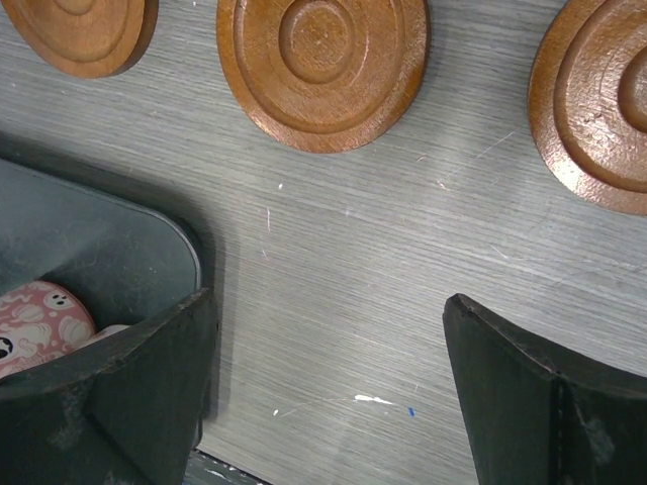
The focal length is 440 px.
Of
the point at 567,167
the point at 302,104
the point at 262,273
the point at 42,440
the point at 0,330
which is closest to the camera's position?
the point at 42,440

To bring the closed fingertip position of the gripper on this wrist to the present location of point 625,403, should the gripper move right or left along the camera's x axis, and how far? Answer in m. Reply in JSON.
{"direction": "right", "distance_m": 0.037}

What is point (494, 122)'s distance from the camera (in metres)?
0.207

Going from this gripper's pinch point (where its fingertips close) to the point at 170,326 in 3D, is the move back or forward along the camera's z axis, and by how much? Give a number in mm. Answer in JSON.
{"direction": "back", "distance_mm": 39}

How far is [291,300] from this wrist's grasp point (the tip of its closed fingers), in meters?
0.154

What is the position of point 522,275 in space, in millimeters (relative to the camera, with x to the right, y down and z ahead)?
(108, 18, 234)

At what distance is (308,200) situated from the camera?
10.34 inches

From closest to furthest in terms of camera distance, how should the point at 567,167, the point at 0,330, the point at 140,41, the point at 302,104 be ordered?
the point at 567,167 < the point at 302,104 < the point at 140,41 < the point at 0,330

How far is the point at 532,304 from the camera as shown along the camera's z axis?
0.782 ft

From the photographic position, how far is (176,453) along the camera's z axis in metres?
0.113

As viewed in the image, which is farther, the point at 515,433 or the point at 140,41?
the point at 140,41

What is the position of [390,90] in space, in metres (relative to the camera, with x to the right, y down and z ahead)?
(0.033, -0.073, 0.209)

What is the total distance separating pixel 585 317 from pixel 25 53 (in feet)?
1.253

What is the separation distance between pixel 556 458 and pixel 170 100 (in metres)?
0.267

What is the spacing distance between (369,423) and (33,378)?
28.5 cm

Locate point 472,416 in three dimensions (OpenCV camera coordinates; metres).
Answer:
(0.041, 0.047, 0.116)

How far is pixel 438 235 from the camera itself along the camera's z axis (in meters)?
0.242

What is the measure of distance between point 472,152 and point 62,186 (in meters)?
0.295

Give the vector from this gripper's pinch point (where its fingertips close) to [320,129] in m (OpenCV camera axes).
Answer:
(-0.003, -0.079, 0.083)

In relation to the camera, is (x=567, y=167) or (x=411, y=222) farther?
(x=411, y=222)

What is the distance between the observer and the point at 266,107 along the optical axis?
0.238 metres

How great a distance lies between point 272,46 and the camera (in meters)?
0.223

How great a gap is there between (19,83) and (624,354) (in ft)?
1.371

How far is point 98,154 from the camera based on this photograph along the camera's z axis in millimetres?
308

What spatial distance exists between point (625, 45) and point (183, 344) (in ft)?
0.645

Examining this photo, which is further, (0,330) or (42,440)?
(0,330)

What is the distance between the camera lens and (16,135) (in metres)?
0.330
